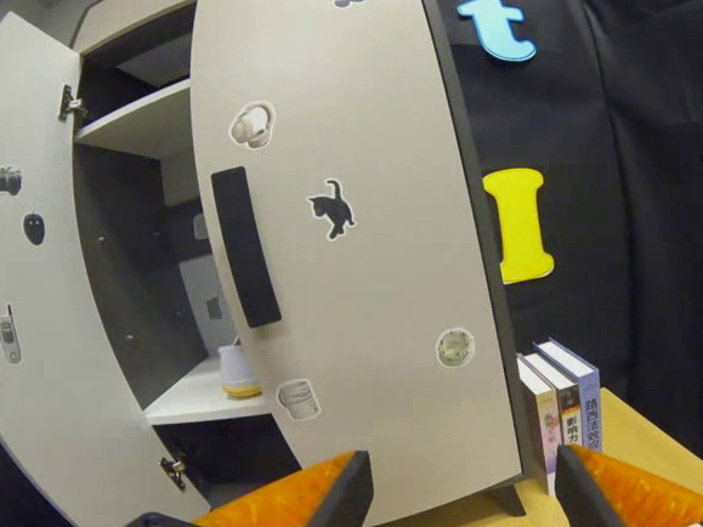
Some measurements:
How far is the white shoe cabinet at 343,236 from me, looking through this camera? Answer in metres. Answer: Depth: 0.374 m.
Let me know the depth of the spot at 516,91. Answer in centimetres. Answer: Around 80.0 cm.
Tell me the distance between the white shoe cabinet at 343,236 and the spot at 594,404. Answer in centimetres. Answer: Estimated: 45.1 cm.
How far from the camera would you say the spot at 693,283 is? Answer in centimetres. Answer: It's 66.9 cm away.
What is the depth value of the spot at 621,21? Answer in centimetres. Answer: Around 66.0 cm.
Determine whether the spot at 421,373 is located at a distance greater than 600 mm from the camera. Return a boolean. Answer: false
